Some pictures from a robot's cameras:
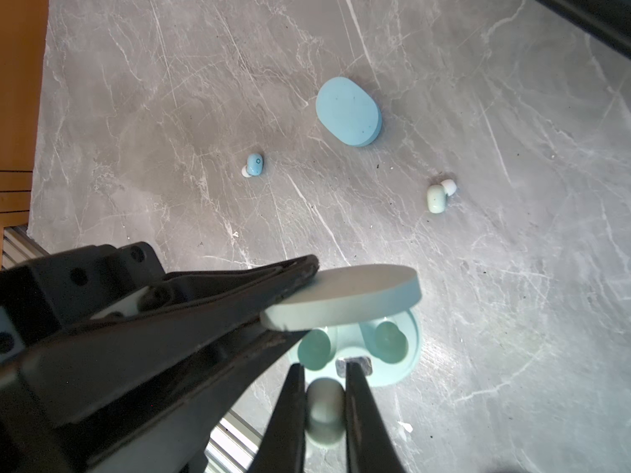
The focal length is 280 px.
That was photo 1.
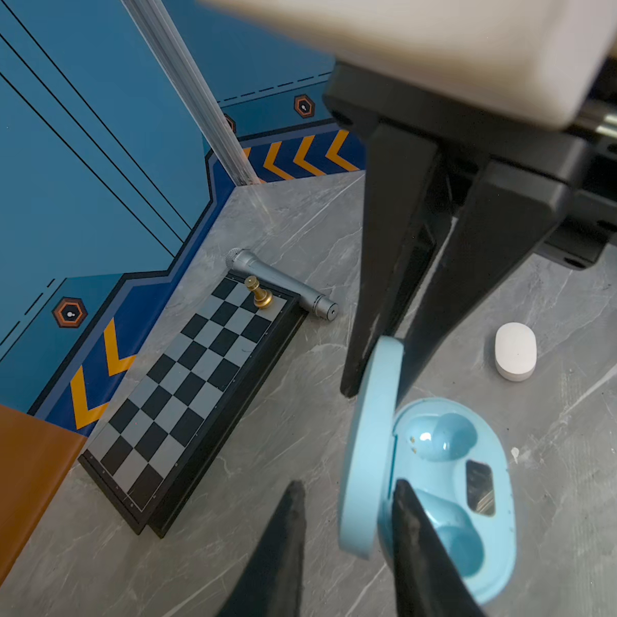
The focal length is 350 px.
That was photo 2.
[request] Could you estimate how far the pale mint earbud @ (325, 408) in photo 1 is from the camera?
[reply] 3.3 inches
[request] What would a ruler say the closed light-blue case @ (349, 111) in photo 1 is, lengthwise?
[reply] 2.4 inches
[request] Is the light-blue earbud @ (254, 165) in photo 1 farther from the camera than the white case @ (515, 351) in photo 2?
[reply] no
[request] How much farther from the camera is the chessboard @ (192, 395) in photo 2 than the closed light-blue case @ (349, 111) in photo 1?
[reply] 8.8 inches
